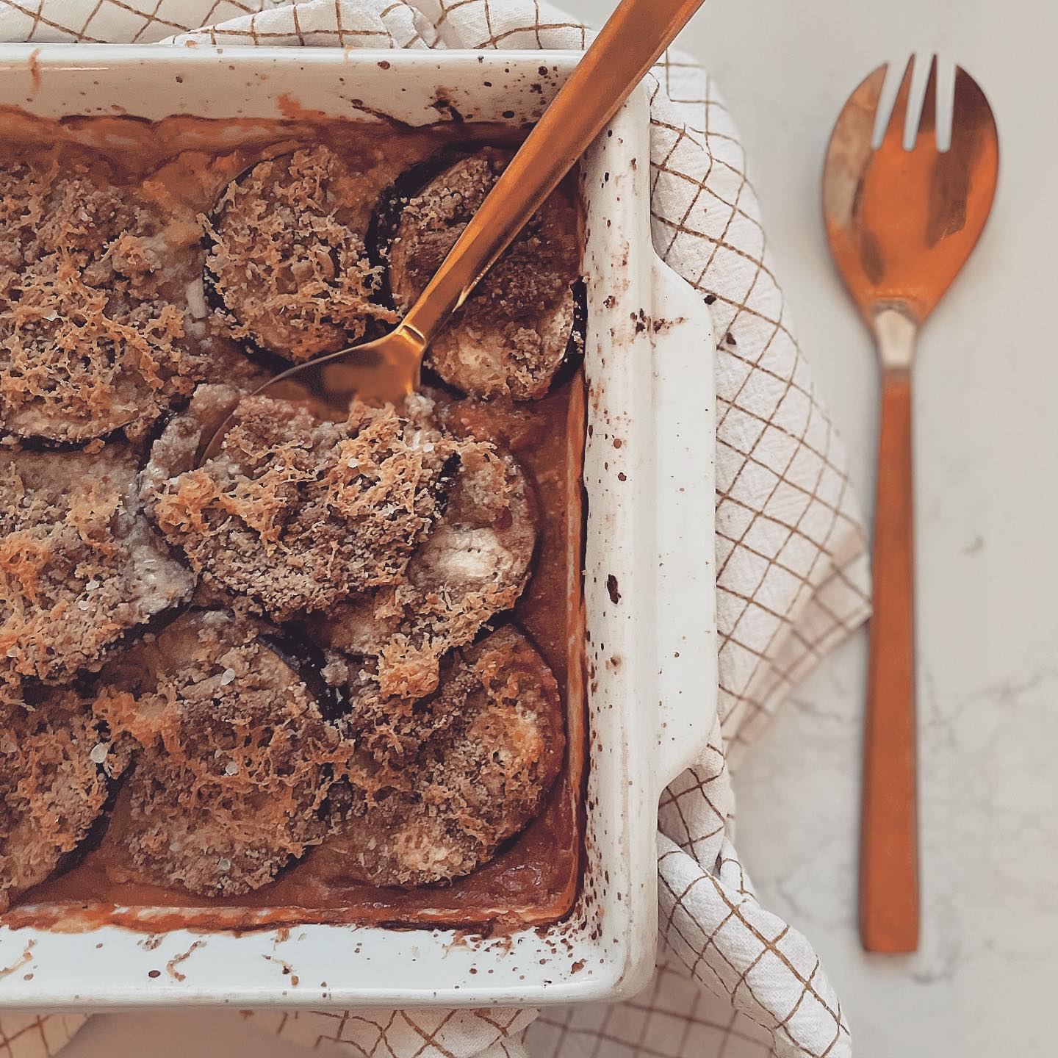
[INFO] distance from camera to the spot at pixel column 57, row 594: 40.4 cm
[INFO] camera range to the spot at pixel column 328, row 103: 40.3 cm
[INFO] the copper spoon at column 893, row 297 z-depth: 47.1 cm
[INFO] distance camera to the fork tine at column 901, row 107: 45.9 cm
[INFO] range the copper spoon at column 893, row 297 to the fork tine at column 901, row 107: 5.4 cm
